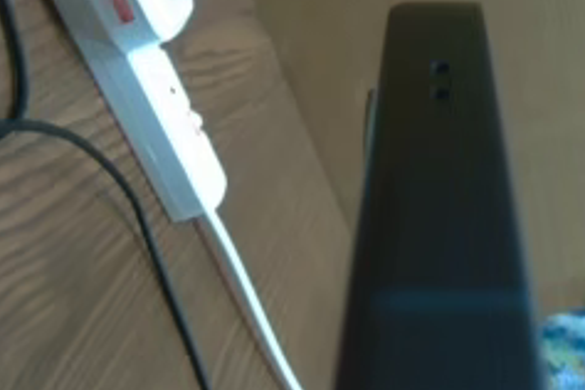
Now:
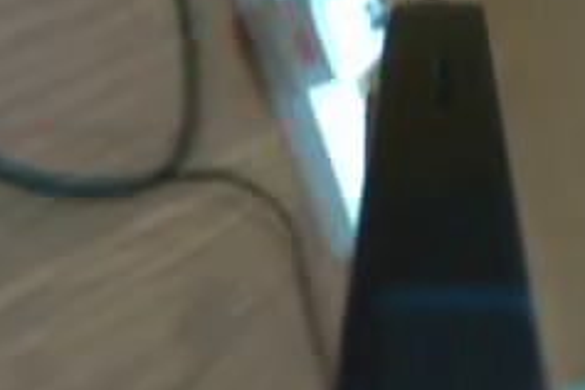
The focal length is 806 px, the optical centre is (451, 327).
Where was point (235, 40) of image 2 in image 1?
[44, 8]
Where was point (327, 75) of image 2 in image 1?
[147, 34]
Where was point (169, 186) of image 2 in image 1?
[13, 138]
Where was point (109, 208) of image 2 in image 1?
out of view
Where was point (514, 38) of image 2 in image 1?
[290, 29]
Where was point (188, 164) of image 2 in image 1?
[26, 119]
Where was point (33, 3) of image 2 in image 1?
out of view
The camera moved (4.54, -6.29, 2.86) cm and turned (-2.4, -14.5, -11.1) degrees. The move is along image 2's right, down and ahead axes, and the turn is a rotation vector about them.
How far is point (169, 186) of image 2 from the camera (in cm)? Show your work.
Match in image 1: (13, 138)
Lens distortion: small
Without the rotation = (13, 138) rotated by (2.4, 14.5, 11.1) degrees = (288, 65)
Shift in y = 65 - 186 = -121 px
Pixels from centre = 65 - 327 = -262 px
Depth = (focal length * move down - pixels from centre * move ahead) / shift = (806 * (-6.29) - (-262) * 2.86) / (-121) = (-5069.74 - (-749.32)) / (-121) = -4320.42 / (-121) = 35.7 cm
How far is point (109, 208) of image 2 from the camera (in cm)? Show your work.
Match in image 1: out of view, so can't triangulate
Depth by eye ~ 32.8 cm
